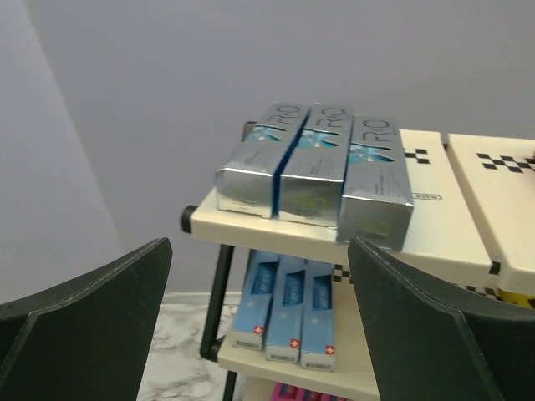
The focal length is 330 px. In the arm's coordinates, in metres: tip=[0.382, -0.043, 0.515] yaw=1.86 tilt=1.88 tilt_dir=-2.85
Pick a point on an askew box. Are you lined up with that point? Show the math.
Askew box: at (313, 175)
Spot straight below the gripper: (258, 337)
Error right in the image ≈ 0.038 m
Error up in the image ≈ 0.104 m
Image right, in the arm's axes = (cos(yaw), sin(yaw)) = (cos(1.86), sin(1.86)) = (-0.285, 0.958)
Image up, in the arm's axes = (-sin(yaw), cos(yaw)) = (-0.958, -0.285)
Move = error right * image right + error up * image up = 0.038 * (-0.285, 0.958) + 0.104 * (-0.958, -0.285) = (-0.110, 0.007) m
Target = tip + move = (0.382, -0.043) + (-0.110, 0.007) = (0.272, -0.036) m
Length of the move = sqrt((-0.110)^2 + 0.007^2) = 0.110 m
Lined up (within 0.02 m)? 0.110 >= 0.02, so no
